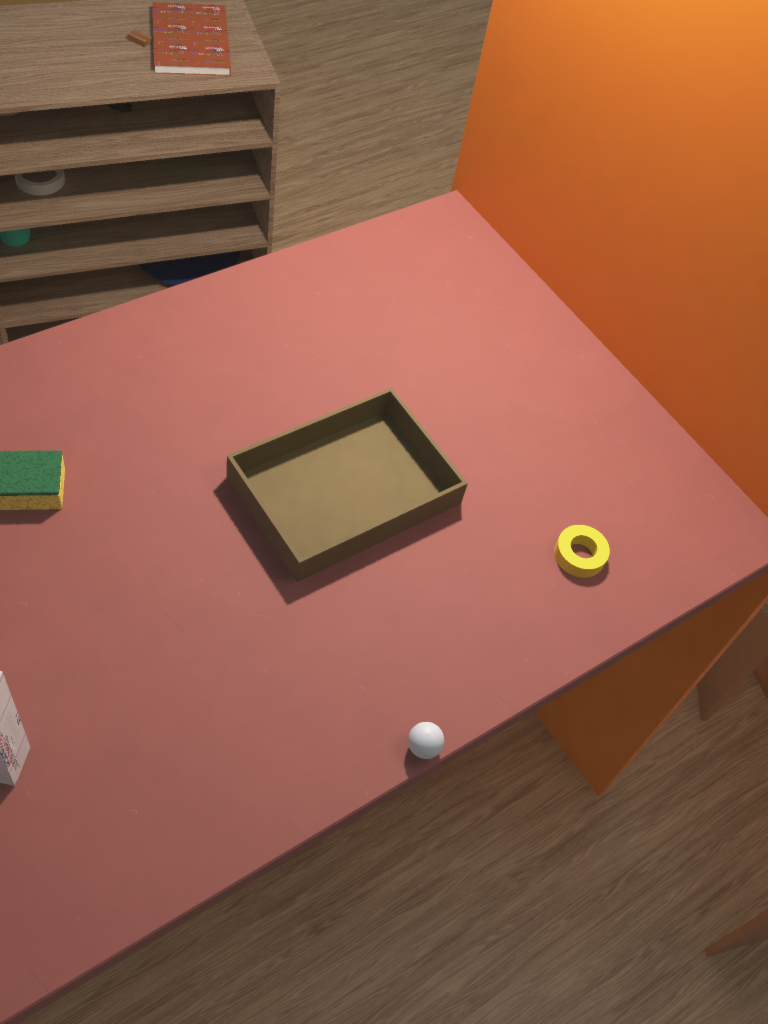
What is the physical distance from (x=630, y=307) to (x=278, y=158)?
1797mm

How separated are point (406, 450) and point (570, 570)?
0.247 metres

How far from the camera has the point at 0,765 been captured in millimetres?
982

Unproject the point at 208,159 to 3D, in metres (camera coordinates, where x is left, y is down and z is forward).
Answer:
(0.372, -0.747, 2.271)

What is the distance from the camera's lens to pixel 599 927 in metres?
1.867

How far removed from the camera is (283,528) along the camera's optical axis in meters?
1.224

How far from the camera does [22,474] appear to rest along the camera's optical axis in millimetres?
1183

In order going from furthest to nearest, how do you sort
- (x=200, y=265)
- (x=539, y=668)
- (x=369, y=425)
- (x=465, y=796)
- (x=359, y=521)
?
1. (x=200, y=265)
2. (x=465, y=796)
3. (x=369, y=425)
4. (x=359, y=521)
5. (x=539, y=668)

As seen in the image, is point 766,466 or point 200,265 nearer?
point 766,466

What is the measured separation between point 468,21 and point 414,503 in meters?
2.674

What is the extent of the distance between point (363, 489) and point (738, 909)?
3.876 feet

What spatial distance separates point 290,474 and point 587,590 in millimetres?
372

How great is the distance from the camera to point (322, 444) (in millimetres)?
1299

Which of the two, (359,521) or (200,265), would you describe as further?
(200,265)

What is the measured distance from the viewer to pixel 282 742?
1082 mm

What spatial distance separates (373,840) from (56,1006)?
0.576 meters

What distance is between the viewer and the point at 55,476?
1.187 m

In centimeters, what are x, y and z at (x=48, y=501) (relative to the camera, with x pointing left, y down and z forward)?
(37.2, -1.2, 118.7)

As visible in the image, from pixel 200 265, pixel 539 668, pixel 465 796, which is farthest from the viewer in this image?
pixel 200 265

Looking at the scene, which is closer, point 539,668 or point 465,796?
point 539,668

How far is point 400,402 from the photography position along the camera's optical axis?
1301mm

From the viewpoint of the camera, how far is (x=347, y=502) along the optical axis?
4.118 feet

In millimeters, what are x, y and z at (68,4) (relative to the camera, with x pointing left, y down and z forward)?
(612, -984, 2078)
